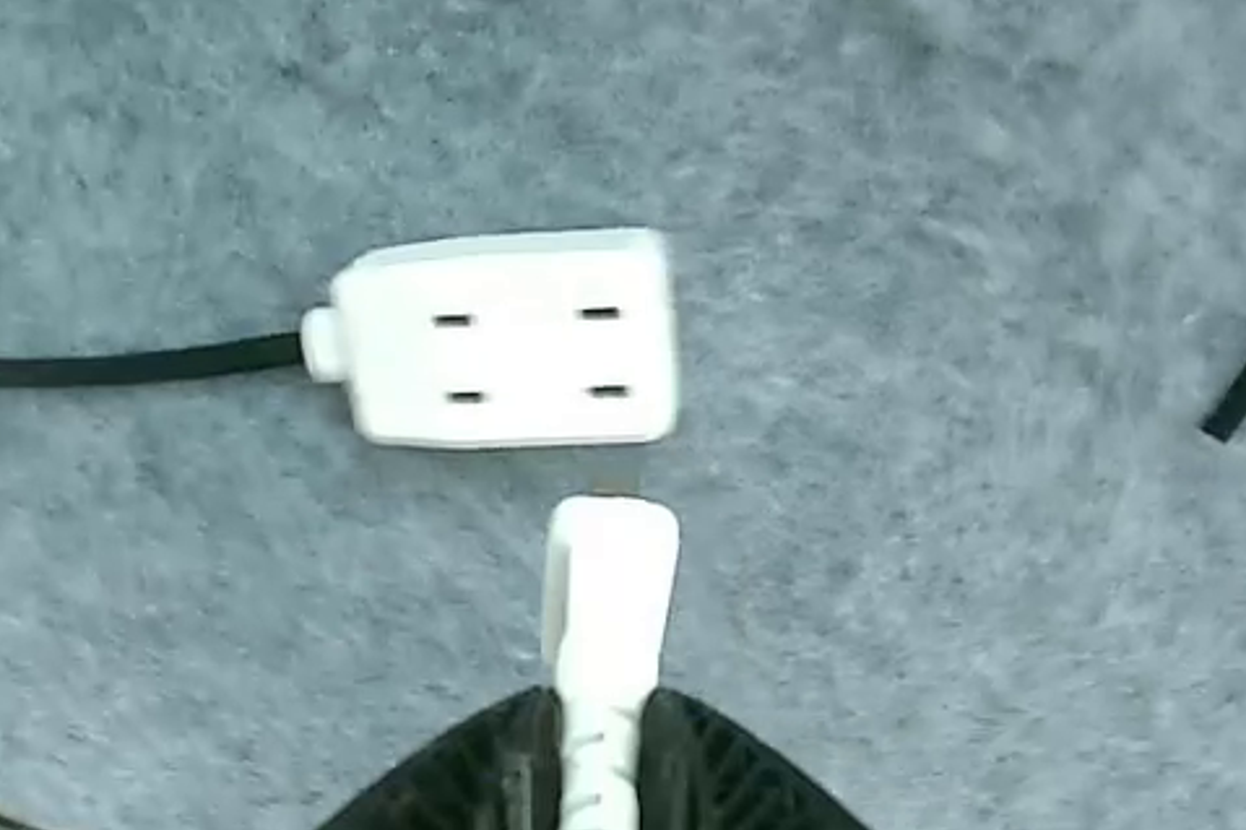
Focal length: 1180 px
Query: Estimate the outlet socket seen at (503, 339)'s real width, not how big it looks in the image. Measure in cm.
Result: 3.5 cm.
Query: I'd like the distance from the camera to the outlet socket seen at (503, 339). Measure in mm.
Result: 191 mm.
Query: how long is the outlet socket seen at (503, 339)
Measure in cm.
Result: 6.3 cm.
